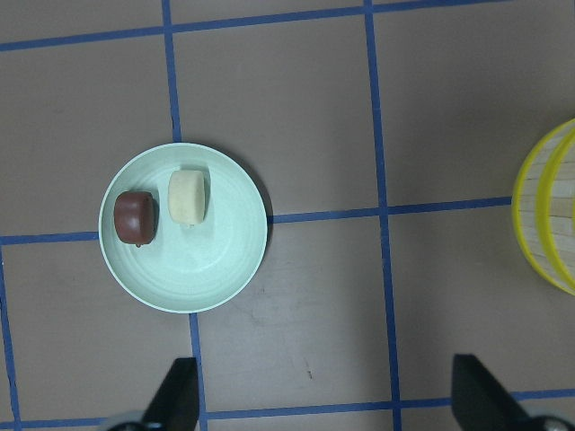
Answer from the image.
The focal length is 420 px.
So how far away from us is the pale green plate in this picture, in millimetres? Answer in a sentence.
The pale green plate is at a depth of 512 mm.
From this vantage point, how far off is point <190, 345>, in millimetres? Answer in a sentence.
Point <190, 345> lies at roughly 520 mm from the camera.
Can you see the cream-white bun?
Yes.
distance camera point <527, 357>
(Unit: millimetres) Answer in a sentence.
The estimated depth of point <527, 357> from the camera is 503 mm.
Find the dark reddish-brown bun and give the pixel.
<135, 218>
